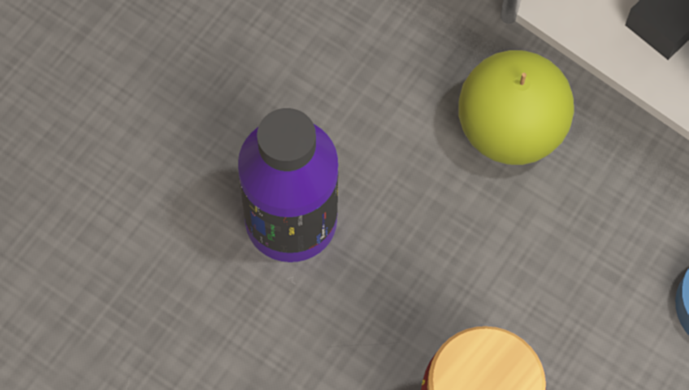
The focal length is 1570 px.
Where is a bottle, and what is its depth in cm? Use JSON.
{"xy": [289, 186], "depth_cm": 81.3}
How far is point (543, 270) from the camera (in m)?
0.894
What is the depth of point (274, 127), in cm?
80.1
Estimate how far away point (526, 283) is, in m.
0.891
